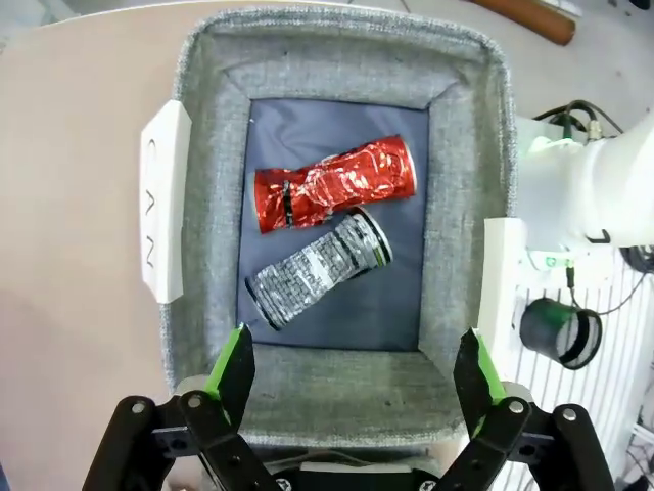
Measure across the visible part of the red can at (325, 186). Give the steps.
Actual size: about 12.3 cm
Edges: (256, 206), (413, 163)
Size in pixels = sqrt((413 - 256)^2 + (206 - 163)^2) = 163 px
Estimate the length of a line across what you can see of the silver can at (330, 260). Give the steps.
Actual size: about 10.8 cm
Edges: (256, 306), (381, 230)
Size in pixels = sqrt((381 - 256)^2 + (306 - 230)^2) = 146 px
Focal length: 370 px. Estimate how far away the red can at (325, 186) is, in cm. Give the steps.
Depth = focal length * actual size / size in pixels = 370 * 12.3 / 163 = 27.9 cm
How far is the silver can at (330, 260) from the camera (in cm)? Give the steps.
Depth = focal length * actual size / size in pixels = 370 * 10.8 / 146 = 27.4 cm
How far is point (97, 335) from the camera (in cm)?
31.2
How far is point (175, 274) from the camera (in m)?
0.226
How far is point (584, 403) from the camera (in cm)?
48.4
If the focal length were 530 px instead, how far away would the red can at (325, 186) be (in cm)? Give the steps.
Depth = focal length * actual size / size in pixels = 530 * 12.3 / 163 = 40.0 cm
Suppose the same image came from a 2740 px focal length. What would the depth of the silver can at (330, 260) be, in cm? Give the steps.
Depth = focal length * actual size / size in pixels = 2740 * 10.8 / 146 = 202.7 cm
